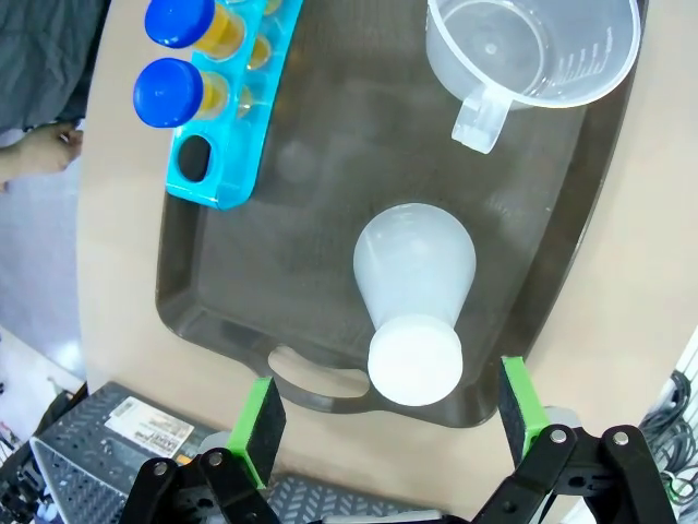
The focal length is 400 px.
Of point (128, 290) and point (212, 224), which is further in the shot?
point (128, 290)

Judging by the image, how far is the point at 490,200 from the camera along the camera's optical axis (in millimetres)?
259

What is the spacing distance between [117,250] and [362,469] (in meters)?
0.320

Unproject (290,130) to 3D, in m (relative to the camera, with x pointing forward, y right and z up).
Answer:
(0.263, -0.043, 0.096)

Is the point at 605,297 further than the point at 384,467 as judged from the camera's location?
No

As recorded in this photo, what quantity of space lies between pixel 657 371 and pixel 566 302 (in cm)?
13.9

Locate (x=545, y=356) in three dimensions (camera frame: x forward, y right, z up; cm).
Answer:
(29.7, 16.1, -7.3)

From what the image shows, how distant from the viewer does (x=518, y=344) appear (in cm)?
27.3

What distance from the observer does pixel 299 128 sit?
0.262 m

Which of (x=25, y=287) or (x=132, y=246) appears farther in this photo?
(x=25, y=287)

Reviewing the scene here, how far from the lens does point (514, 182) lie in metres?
0.252

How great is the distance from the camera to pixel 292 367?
330mm

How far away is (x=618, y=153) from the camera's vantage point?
0.775 feet

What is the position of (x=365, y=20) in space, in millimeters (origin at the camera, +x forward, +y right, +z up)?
(231, 10, 167)

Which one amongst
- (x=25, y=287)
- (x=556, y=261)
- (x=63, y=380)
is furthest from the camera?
(x=63, y=380)

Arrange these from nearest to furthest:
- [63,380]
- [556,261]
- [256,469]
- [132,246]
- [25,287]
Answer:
[256,469] < [556,261] < [132,246] < [25,287] < [63,380]

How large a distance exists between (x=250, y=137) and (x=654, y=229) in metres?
0.311

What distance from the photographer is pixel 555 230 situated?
251 millimetres

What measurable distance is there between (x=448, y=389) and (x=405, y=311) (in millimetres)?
37

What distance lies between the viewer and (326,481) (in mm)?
378

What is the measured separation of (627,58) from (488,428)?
0.313 m

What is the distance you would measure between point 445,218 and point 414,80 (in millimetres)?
95

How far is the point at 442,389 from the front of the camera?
15.2cm
